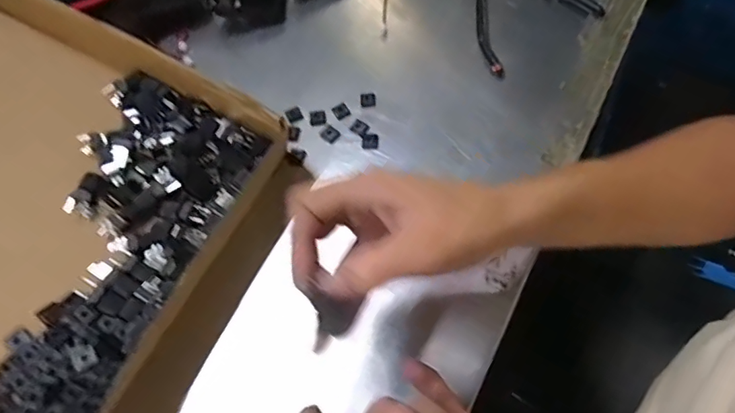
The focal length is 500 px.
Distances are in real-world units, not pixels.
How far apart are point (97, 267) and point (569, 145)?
37.4cm

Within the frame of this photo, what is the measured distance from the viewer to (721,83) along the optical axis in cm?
107.7

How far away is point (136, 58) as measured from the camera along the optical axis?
422 millimetres

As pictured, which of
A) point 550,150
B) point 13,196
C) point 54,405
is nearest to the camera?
point 54,405

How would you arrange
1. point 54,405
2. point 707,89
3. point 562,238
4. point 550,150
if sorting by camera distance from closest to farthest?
point 562,238, point 54,405, point 550,150, point 707,89

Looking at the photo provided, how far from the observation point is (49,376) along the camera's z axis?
0.372m

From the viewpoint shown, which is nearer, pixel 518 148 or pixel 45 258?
pixel 518 148

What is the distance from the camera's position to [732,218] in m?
0.321

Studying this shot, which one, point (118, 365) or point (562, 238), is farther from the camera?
point (118, 365)

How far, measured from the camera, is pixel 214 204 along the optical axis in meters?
0.401

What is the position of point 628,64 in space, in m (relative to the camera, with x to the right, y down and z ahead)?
(0.632, -0.345, 1.127)

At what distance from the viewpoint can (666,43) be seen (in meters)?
1.080

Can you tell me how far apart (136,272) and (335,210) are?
195 millimetres

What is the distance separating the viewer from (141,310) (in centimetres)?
38.4

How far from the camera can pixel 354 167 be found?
42.7 cm

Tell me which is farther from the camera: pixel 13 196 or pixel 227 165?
pixel 13 196

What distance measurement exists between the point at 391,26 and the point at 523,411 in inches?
30.43

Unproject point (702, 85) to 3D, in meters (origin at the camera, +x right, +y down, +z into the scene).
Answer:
(0.799, -0.290, 1.088)

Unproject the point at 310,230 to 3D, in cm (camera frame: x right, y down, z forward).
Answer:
(-2.9, 1.2, 27.6)

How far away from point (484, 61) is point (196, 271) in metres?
0.302

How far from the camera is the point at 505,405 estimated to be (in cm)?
94.3

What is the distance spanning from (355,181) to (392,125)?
18.4cm

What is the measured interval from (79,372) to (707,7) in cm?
124.2
